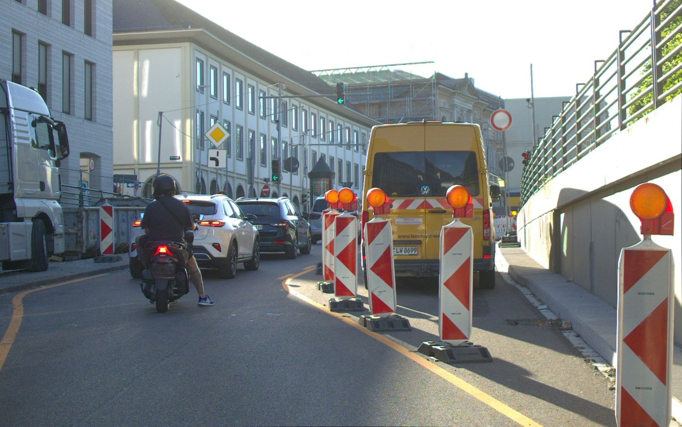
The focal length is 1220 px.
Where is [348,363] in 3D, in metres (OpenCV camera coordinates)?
(0.09, 1.35, 10.71)

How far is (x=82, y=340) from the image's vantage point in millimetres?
12225

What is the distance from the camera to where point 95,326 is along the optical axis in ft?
44.6

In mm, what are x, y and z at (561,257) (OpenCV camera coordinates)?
(3686, 788, 20152)

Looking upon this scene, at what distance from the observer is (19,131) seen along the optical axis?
852 inches

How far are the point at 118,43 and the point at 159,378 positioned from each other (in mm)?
47132

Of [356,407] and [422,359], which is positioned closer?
[356,407]

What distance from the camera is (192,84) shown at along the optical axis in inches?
2667

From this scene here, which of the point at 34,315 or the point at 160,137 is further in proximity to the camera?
the point at 160,137

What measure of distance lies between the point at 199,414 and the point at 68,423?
2.96 ft

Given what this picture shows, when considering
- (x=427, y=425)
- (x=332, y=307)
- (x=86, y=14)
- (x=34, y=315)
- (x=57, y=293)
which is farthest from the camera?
(x=86, y=14)

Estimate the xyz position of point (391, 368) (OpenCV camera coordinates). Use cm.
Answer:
(46, 136, 1046)

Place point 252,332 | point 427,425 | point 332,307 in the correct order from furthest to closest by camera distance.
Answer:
point 332,307 → point 252,332 → point 427,425

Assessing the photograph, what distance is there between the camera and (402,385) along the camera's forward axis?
958cm

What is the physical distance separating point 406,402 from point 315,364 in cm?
188

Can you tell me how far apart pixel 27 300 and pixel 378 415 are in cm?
957

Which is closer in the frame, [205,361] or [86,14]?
[205,361]

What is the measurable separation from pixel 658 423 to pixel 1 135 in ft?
56.0

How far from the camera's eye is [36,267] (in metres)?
21.7

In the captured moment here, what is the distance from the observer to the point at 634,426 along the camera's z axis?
6.70m

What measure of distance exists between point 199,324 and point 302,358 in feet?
9.61

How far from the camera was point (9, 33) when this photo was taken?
44.6 m

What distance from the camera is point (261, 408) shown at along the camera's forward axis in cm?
846
